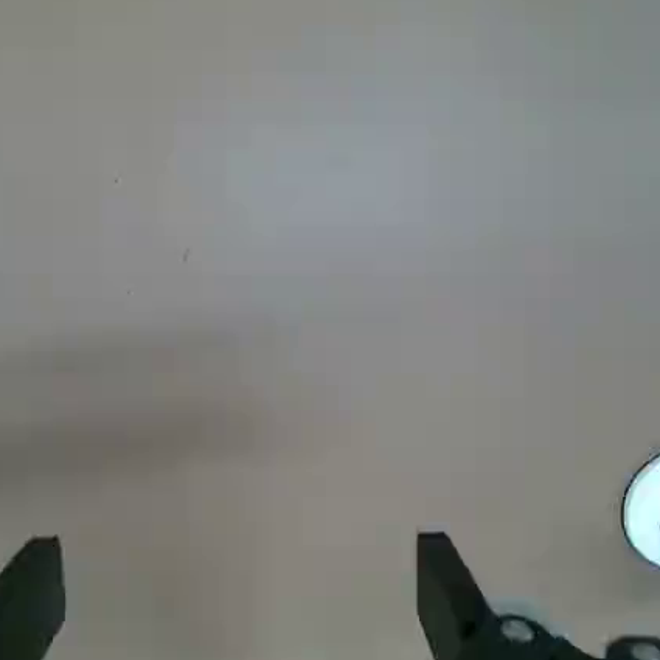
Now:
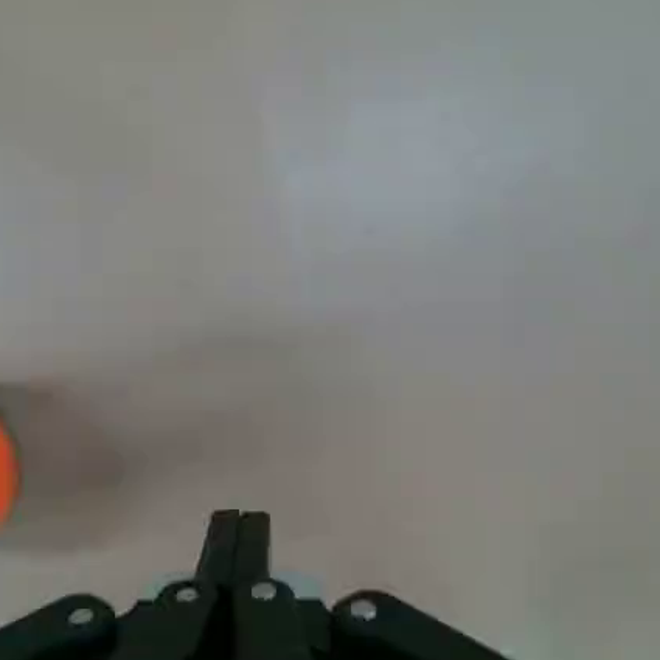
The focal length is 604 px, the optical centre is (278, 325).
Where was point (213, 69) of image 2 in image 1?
[31, 80]
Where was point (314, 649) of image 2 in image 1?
on the gripper
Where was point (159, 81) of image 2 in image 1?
out of view
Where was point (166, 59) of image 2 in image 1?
out of view
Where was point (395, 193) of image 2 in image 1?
[199, 226]
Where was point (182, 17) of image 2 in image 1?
[4, 25]
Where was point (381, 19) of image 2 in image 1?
[200, 57]
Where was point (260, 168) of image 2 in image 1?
[69, 184]
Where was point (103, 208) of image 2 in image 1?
out of view
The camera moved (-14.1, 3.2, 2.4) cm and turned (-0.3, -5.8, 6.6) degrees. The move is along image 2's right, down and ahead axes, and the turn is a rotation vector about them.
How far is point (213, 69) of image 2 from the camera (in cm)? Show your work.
Match in image 1: (31, 80)
Lens distortion: small
Corrected for the turn = (31, 80) rotated by (0.3, 5.8, -6.6) degrees = (74, 111)
Parallax in x = 74 - 213 = -139 px
Pixels from centre = 74 - 278 = -204 px
Depth = (focal length * move right - pixels from centre * move ahead) / parallax = (604 * (-14.1) - (-204) * 2.4) / (-139) = (-8516.4 - (-489.6)) / (-139) = -8026.8 / (-139) = 57.7 cm
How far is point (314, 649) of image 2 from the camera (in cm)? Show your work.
Match in image 1: it moves with the camera, so can't triangulate
Depth: about 9.9 cm
